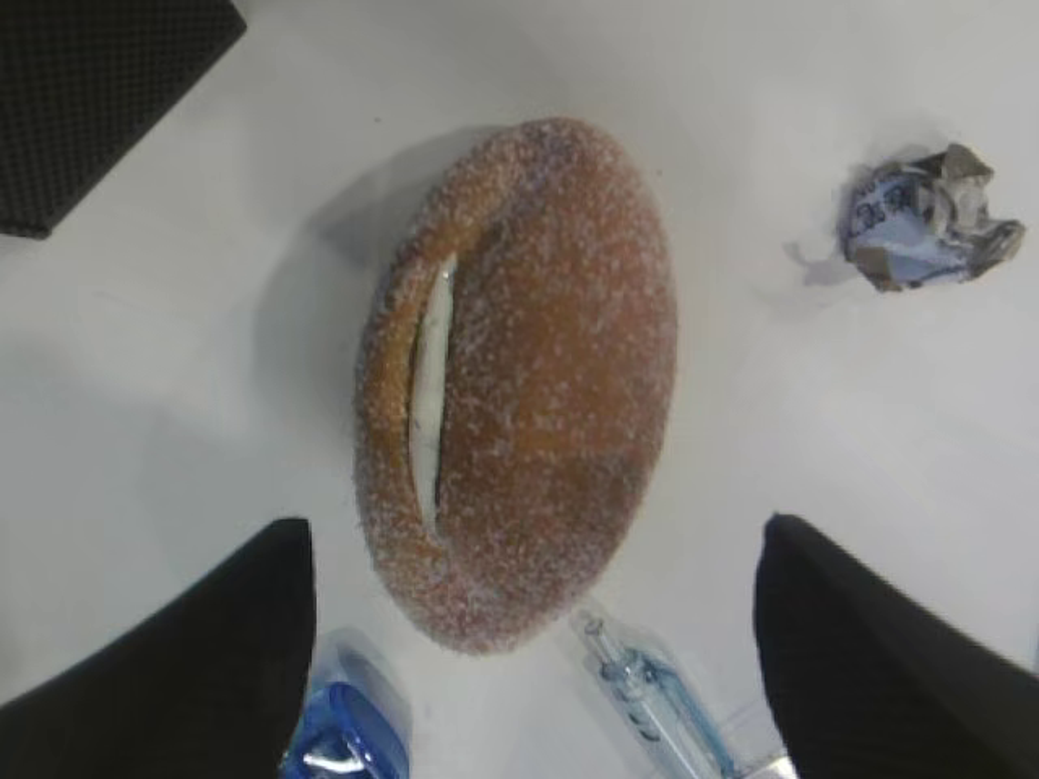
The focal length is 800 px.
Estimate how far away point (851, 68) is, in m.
0.200
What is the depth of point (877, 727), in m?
0.085
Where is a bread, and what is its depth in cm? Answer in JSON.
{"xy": [564, 320], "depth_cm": 13.6}
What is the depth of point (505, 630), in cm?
15.5
